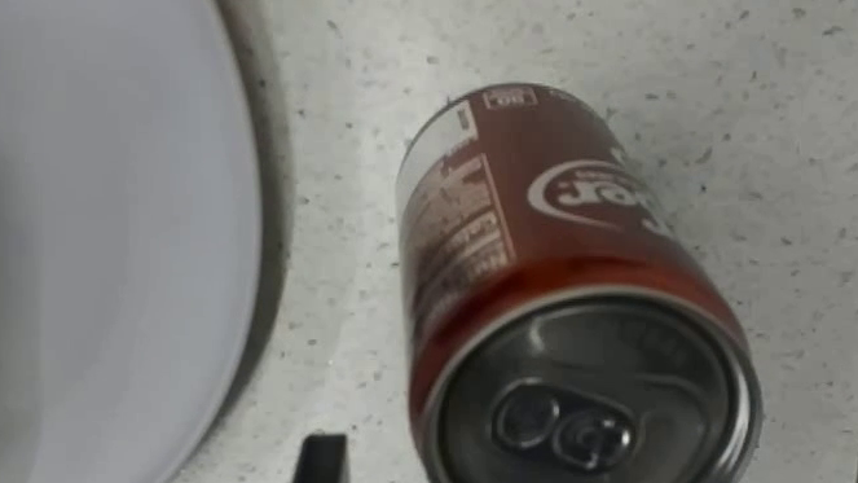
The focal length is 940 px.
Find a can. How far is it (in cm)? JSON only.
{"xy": [566, 330], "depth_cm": 14.0}
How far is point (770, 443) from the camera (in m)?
0.286
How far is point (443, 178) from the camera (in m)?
0.188
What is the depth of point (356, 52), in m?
0.217
